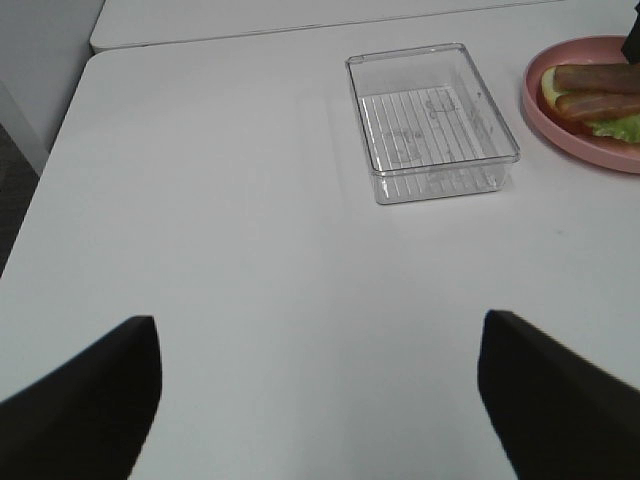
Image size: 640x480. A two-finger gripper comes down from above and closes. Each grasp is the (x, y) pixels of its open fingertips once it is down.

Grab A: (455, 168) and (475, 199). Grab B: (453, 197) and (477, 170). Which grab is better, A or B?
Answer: A

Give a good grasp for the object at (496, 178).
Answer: [[452, 111], [500, 102]]

